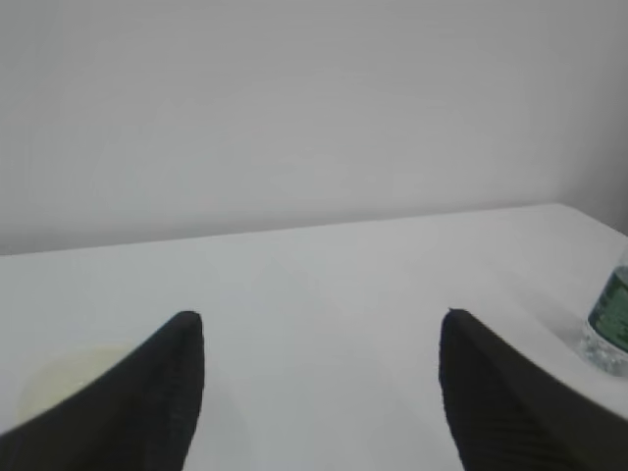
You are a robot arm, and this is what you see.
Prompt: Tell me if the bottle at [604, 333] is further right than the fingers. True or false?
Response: True

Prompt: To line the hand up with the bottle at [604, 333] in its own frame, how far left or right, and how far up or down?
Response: Aligning the claw with the bottle at [604, 333] in gripper coordinates takes 25.5 cm to the right and 17.8 cm down.

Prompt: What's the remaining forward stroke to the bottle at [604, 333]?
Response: Along the gripper's pointing direction, the bottle at [604, 333] lies ahead of the fingertips by 27.0 cm.

